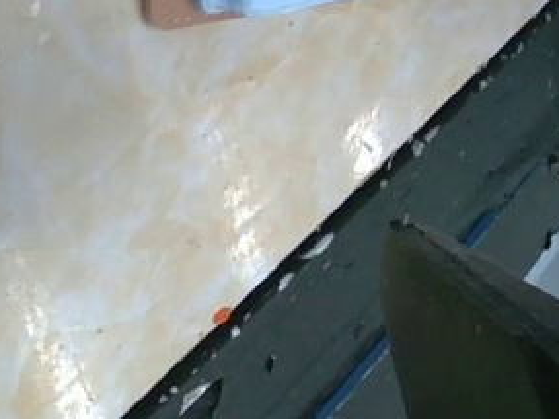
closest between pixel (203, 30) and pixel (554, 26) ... Pixel (203, 30)
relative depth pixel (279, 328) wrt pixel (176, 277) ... 4 cm
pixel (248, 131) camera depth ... 23 cm
